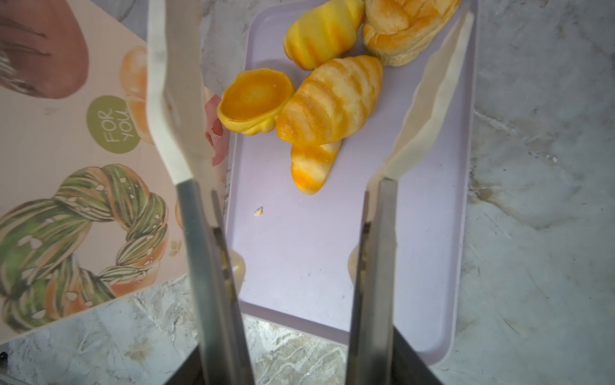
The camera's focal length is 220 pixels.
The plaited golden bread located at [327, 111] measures 6.8 centimetres across.
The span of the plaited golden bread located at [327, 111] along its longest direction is 11.0 centimetres.
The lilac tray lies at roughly 26.9 centimetres from the camera.
